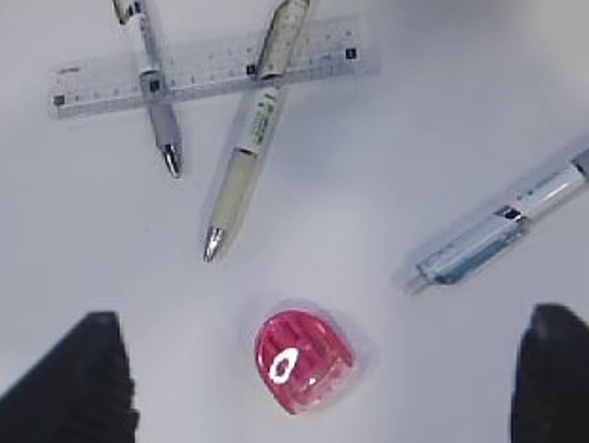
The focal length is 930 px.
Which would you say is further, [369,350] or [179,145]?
[179,145]

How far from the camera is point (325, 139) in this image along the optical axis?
0.447 meters

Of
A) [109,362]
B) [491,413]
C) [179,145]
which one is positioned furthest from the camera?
[179,145]

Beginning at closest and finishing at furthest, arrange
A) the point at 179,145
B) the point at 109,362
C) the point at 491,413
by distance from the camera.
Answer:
the point at 109,362, the point at 491,413, the point at 179,145

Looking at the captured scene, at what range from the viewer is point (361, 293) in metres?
0.430

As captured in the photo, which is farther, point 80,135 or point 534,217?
point 80,135

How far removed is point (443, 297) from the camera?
420 mm

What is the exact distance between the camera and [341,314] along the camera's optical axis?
0.430 m

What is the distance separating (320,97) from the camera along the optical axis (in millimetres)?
452

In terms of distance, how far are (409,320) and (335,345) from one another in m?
0.036

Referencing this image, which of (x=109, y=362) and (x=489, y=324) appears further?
(x=489, y=324)

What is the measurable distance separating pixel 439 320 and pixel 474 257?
3.2 cm

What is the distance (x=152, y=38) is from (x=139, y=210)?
89 millimetres

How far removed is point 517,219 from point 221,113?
154mm

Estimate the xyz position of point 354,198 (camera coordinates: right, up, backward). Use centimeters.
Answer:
(2.8, 1.1, -43.8)

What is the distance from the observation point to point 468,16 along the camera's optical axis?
442 mm

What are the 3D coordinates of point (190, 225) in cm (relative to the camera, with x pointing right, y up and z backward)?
(-5.0, -0.2, -45.5)

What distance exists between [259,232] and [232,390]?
0.073 m

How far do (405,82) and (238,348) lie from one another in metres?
0.148

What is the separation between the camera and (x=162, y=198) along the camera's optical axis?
0.461 metres

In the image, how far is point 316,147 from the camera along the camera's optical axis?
0.447 metres

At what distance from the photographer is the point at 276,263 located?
44.2 cm

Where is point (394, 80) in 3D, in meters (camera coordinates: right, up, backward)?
(0.048, 0.068, -0.445)
